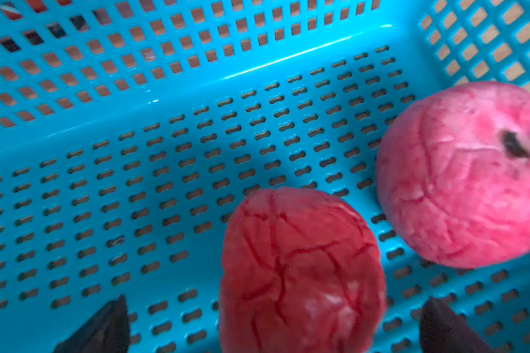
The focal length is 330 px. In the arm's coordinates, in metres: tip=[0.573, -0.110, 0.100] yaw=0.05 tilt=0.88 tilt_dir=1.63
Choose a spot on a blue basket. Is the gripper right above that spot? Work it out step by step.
Blue basket: at (88, 52)
Going straight down, the gripper lands at: (275, 315)
Error right in the image ~ -0.094 m
Error up in the image ~ 0.107 m
Image right, in the arm's axes = (cos(yaw), sin(yaw)) = (cos(0.05), sin(0.05)) = (0.999, 0.050)
Image up, in the arm's axes = (-sin(yaw), cos(yaw)) = (-0.050, 0.999)
Move = error right * image right + error up * image up = -0.094 * (0.999, 0.050) + 0.107 * (-0.050, 0.999) = (-0.099, 0.102) m
Goal = tip + move = (0.573, -0.110) + (-0.099, 0.102) = (0.474, -0.008) m
Length of the move = sqrt((-0.099)**2 + 0.102**2) = 0.142 m
Lined up (within 0.02 m)? 0.142 >= 0.02, so no
